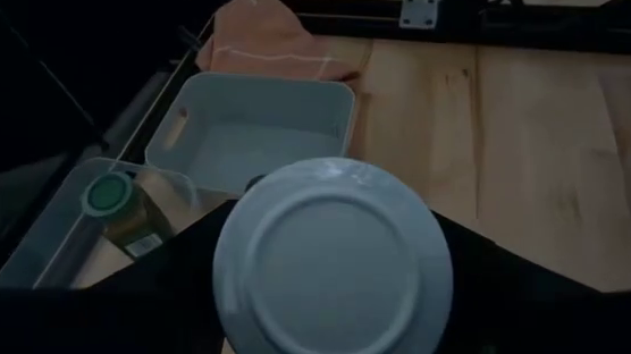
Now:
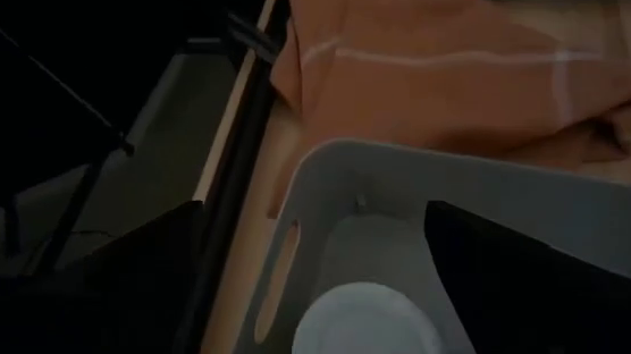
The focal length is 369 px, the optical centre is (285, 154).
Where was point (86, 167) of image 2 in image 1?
[64, 157]
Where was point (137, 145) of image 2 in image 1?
[112, 144]
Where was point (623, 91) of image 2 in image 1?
[344, 74]
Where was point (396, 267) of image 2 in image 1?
[235, 143]
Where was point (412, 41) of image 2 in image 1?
[268, 48]
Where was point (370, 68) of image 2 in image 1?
[245, 59]
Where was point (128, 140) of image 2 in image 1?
[105, 138]
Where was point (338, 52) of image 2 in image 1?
[232, 51]
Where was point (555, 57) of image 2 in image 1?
[324, 59]
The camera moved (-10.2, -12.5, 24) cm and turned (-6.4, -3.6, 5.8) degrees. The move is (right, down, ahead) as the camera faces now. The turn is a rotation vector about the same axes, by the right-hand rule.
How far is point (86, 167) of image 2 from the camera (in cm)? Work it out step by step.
Match in image 1: (64, 157)
Lens distortion: small
Corrected for the turn = (64, 157) rotated by (6.4, 3.6, -5.8) degrees = (93, 137)
Parallax in y = 137 − 167 = -30 px
Pixels from centre = 137 − 154 = -17 px
Depth = (focal length × move down − pixels from centre × move ahead) / parallax = (369 × (-12.5) − (-17) × 24) / (-30) = (-4612.5 − (-408)) / (-30) = -4204.5 / (-30) = 140.2 cm
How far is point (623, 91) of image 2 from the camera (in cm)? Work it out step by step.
Match in image 1: (344, 74)
Lens distortion: small
Corrected for the turn = (344, 74) rotated by (6.4, 3.6, -5.8) degrees = (359, 21)
Parallax in x = 359 − 623 = -264 px
Pixels from centre = 359 − 285 = 74 px
Depth = (focal length × move right − pixels from centre × move ahead) / parallax = (369 × (-10.2) − 74 × 24) / (-264) = (-3763.8 − 1776) / (-264) = -5539.8 / (-264) = 21.0 cm
